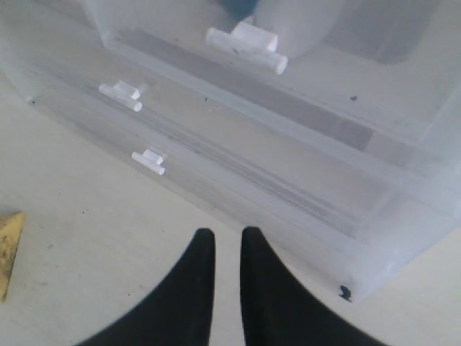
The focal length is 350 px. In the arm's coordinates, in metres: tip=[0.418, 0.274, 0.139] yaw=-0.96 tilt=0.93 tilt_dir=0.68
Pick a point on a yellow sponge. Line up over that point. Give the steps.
Yellow sponge: pixel (11, 223)
Spot straight below the gripper: (242, 320)
Gap right in the image ≈ -0.178 m
Gap up in the image ≈ 0.067 m
Image right, in the arm's axes = (cos(yaw), sin(yaw)) = (cos(-0.96), sin(-0.96)) = (0.574, -0.819)
Image up, in the arm's axes = (-sin(yaw), cos(yaw)) = (0.819, 0.574)
Move = gap right × image right + gap up × image up = -0.178 × (0.574, -0.819) + 0.067 × (0.819, 0.574) = (-0.047, 0.184) m
Target = tip + move = (0.418, 0.274) + (-0.047, 0.184) = (0.371, 0.458) m
Distance to move = √((-0.047)² + 0.184²) = 0.190 m
Already lined up (within 0.02 m)? 0.190 ≥ 0.02, so no
